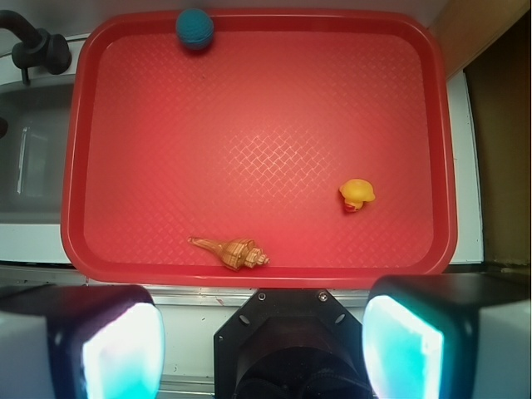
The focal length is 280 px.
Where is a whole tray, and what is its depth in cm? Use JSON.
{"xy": [258, 278], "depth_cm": 26.8}
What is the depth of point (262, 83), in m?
0.30
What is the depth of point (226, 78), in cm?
30.0
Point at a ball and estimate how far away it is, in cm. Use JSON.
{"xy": [195, 29], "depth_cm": 28.2}
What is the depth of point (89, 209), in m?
0.29
